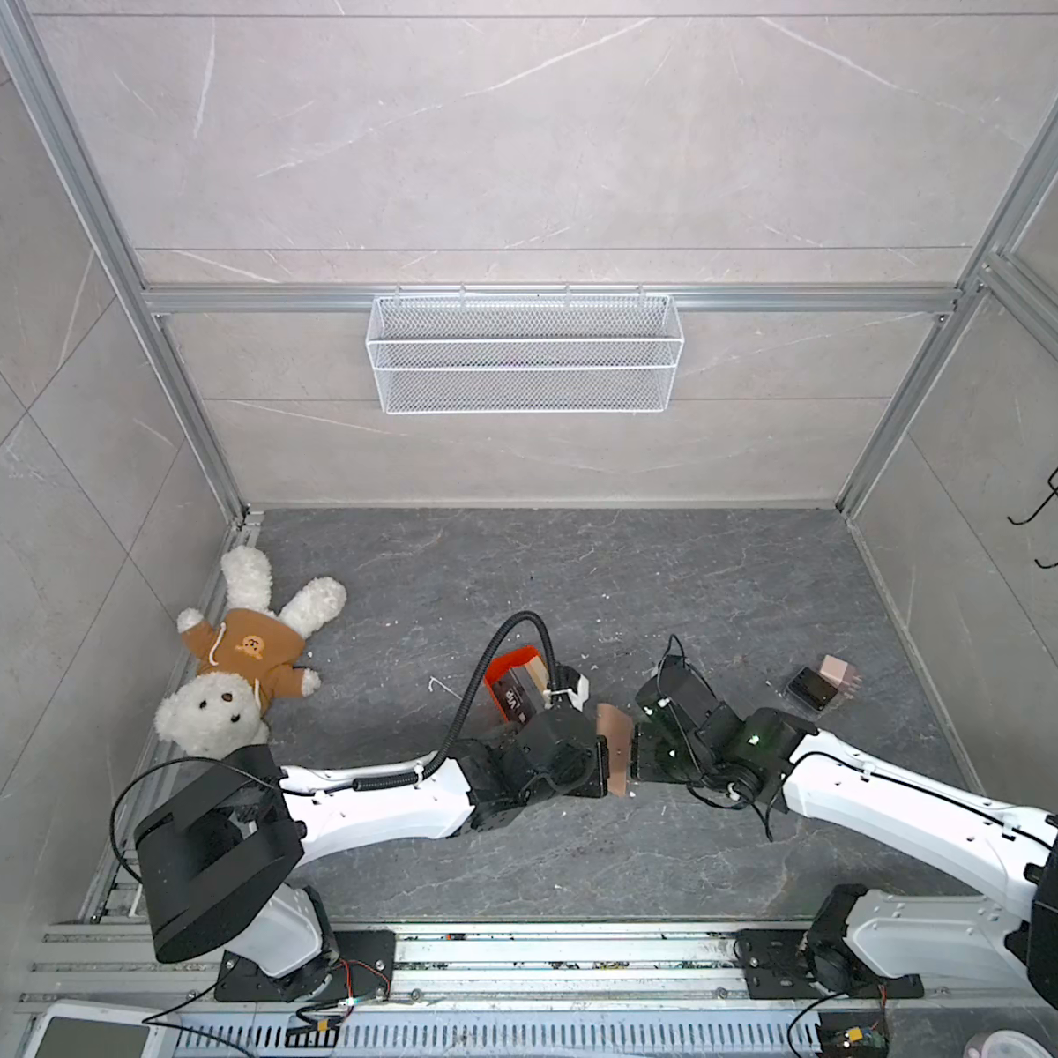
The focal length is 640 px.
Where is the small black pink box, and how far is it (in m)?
(817, 689), 0.960 m
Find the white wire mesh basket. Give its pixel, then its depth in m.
(603, 373), 1.004 m
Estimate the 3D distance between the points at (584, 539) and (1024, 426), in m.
0.658
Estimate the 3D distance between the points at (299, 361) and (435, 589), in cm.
43.1
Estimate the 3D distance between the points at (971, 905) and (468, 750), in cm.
44.9
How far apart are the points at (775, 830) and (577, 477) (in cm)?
67.2
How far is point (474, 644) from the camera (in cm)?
103.7
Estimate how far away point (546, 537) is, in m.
1.187
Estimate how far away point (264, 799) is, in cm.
47.9
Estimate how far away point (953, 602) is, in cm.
100.0
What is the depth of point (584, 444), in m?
1.164
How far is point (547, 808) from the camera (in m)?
0.873
